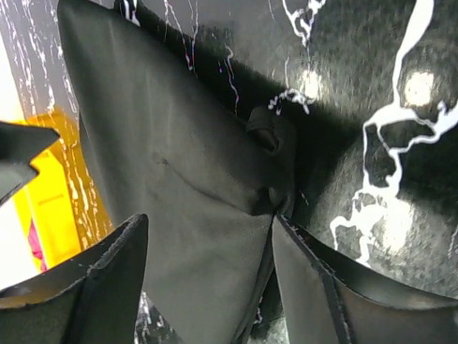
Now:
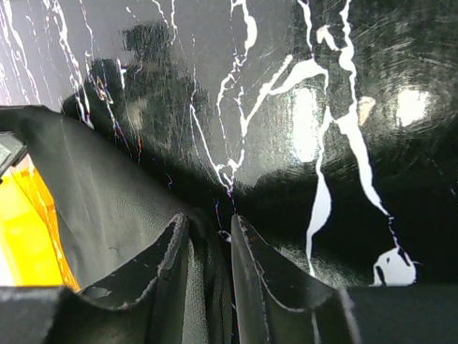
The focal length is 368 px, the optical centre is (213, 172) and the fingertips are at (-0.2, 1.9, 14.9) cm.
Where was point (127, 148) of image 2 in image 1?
[182, 41]
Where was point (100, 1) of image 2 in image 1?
out of view
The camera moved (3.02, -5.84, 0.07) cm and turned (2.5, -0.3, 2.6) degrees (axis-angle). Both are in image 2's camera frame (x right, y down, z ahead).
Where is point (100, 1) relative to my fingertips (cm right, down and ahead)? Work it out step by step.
In image 1: out of view, so can't triangulate
Depth: about 19.1 cm
Right of the camera = (x - centre x) * depth / focal length = (100 - 213) * 19.1 / 368 = -5.9 cm
Down from the camera = (y - centre y) * depth / focal length = (1 - 172) * 19.1 / 368 = -8.9 cm
From the fingertips = (right, down, depth) - fingertips = (-5.9, -8.9, 19.1) - (-0.2, 1.9, 14.9) = (-5.7, -10.8, 4.2) cm
Between the fingers? no
